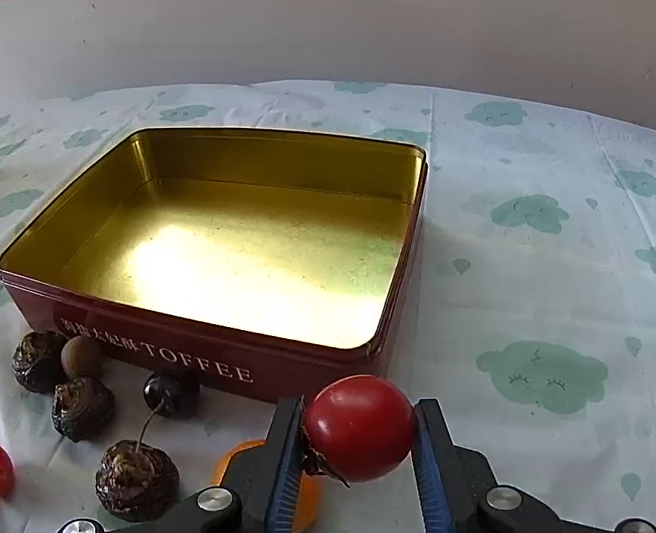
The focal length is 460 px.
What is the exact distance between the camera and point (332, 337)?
240 mm

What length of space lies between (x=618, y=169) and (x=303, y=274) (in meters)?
0.32

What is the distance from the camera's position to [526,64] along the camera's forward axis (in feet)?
1.80

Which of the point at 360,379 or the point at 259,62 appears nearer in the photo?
the point at 360,379

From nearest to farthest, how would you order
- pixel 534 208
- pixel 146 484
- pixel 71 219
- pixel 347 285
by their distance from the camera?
1. pixel 146 484
2. pixel 347 285
3. pixel 71 219
4. pixel 534 208

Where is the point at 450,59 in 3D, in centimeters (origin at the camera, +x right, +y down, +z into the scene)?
(16.5, -29.1, 57.5)

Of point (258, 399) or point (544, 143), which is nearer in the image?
point (258, 399)

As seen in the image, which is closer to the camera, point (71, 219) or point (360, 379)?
point (360, 379)

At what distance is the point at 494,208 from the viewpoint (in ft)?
1.06

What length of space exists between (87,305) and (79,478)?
0.278ft

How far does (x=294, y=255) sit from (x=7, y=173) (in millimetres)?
401

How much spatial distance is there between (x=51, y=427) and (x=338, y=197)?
245 mm

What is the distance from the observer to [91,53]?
68.7 centimetres

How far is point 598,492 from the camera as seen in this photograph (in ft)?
0.53

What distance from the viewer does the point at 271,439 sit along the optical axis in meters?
0.10

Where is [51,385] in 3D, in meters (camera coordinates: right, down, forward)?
(-0.154, 0.063, 0.215)

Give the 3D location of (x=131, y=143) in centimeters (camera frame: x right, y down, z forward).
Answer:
(-16.1, -10.2, 34.2)

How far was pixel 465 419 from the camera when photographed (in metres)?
0.20

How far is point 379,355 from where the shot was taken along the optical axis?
0.18 m

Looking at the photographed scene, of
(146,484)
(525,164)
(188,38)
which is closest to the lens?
(146,484)

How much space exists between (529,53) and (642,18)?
0.592 feet

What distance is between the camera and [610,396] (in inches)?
7.83

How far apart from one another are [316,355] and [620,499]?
0.15 m
